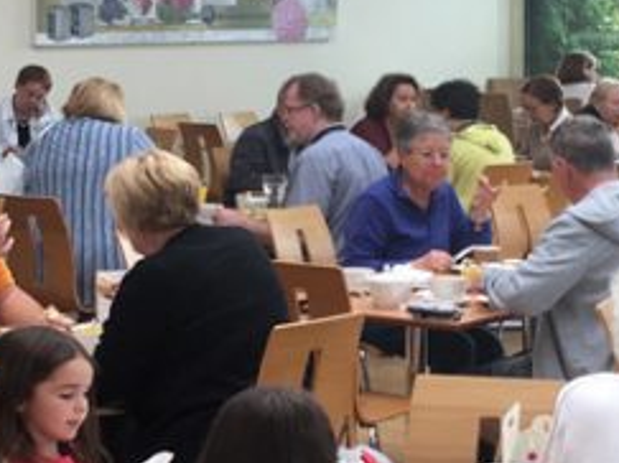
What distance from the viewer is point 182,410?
5.22m

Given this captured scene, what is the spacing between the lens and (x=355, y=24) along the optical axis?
54.7 feet

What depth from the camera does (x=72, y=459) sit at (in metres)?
4.44

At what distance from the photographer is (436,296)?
7.26m

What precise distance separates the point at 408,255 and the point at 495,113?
846 cm

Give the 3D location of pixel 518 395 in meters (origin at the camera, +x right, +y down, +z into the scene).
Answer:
(0.42, 0.33, 4.86)

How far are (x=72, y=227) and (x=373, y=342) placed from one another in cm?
112

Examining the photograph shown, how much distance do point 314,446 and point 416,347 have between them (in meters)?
4.29

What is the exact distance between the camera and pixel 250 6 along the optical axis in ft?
51.8

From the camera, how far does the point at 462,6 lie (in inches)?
692

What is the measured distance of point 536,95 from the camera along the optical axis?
465 inches

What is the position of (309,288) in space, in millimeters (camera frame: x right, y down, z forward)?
(0, 164, 6897)

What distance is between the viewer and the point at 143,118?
14929 mm

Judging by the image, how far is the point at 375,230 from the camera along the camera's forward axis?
803cm

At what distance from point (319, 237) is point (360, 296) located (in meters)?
1.06

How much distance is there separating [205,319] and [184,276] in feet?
0.34

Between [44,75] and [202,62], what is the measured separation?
3.55 meters

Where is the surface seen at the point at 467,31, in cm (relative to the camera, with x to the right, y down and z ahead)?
(115, -146, 1763)
